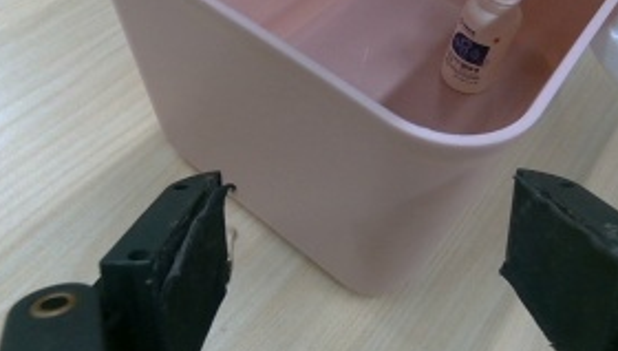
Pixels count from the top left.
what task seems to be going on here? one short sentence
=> The gripper seems to be either picking a small bottle from a pink bin or placing it there.
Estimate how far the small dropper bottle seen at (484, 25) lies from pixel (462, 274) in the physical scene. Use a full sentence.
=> In the real scene, pixel (462, 274) and the small dropper bottle seen at (484, 25) are separated by 0.129 meters, point to point.
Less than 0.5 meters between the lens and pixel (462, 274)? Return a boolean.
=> True
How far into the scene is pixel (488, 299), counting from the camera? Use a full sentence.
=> The distance from the camera to pixel (488, 299) is 0.217 meters.
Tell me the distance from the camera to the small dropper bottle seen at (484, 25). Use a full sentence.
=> In this image, the depth of the small dropper bottle seen at (484, 25) is roughly 0.245 meters.
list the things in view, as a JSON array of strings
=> ["pink open bin", "small bottle with dark label", "black gripper fingers", "light wood-grain surface"]
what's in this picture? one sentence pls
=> A wrist camera view of a pink open-top bin on a light wood-grain surface, with a small dark-labelled bottle inside it and black gripper fingers on either side of the frame.
